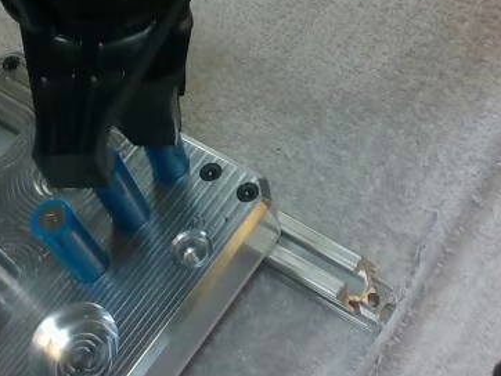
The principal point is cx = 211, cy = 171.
<question>Give the 3D coordinates of the screw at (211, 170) relative to the camera origin, in m, with the axis convention x right, y down, z forward.</question>
<answer>[0.000, 0.000, 0.398]</answer>
<question>With the camera at the origin and axes x right, y down, z forward, what are the coordinates of the blue cylinder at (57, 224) in m?</question>
<answer>[-0.063, 0.022, 0.346]</answer>
